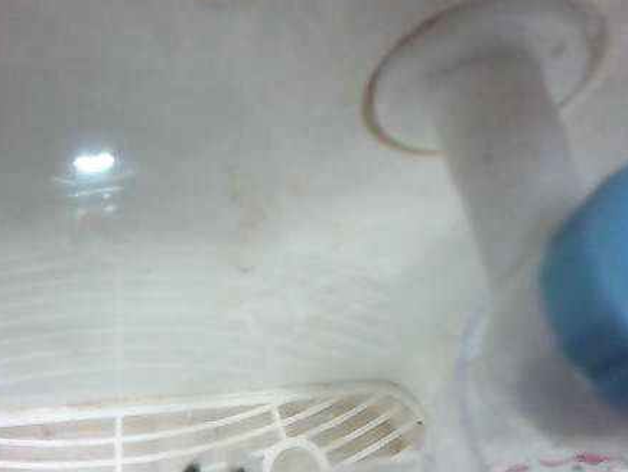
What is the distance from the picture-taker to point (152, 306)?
0.156 meters

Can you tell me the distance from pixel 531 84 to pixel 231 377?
0.502 ft

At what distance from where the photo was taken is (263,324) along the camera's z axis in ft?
0.584

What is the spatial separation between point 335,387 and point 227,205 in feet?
0.467

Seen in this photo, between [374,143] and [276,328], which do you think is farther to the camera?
[276,328]

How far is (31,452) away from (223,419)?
6.5 centimetres

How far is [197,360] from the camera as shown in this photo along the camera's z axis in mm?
198

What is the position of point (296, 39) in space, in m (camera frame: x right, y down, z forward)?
(-0.002, -0.025, 0.083)

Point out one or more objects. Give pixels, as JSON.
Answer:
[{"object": "cold water outlet", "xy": [624, 292]}]

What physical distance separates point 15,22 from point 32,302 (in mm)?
85

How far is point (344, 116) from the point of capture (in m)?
0.100

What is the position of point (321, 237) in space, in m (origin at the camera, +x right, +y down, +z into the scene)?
(0.001, 0.000, 0.137)

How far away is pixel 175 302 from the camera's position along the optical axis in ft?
0.509

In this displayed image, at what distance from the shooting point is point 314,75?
0.090 meters

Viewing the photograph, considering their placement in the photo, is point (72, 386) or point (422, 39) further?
point (72, 386)

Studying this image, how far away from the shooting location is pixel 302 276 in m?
0.153

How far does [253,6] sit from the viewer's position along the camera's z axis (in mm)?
77

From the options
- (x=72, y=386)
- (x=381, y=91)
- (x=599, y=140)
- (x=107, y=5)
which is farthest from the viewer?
(x=72, y=386)
